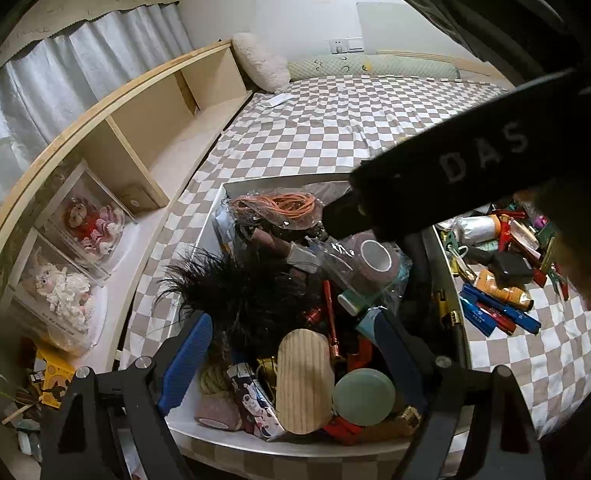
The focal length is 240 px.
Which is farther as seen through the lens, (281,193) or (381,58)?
(381,58)

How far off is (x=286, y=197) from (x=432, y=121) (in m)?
0.61

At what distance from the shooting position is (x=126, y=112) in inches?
21.47

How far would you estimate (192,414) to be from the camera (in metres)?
0.17

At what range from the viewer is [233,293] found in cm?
16.6

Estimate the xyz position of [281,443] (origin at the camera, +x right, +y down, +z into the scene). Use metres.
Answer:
(-0.011, 0.175, 0.149)

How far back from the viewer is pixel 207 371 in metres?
0.21

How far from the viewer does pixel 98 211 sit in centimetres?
38.1

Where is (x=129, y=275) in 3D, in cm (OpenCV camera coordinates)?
(-32.2, 6.5, 37.6)

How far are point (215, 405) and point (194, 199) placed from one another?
435mm

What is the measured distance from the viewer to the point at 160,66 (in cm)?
38.6

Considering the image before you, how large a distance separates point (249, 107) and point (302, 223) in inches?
31.30

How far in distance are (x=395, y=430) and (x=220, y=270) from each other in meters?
0.20

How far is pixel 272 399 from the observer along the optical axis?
0.18 m

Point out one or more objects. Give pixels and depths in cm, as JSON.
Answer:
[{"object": "white rectangular cardboard box", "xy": [206, 225], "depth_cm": 27.1}]

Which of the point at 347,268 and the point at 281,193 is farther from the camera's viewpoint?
the point at 281,193

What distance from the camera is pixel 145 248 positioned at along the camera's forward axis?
1.344 feet

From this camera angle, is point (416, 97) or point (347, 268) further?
point (416, 97)
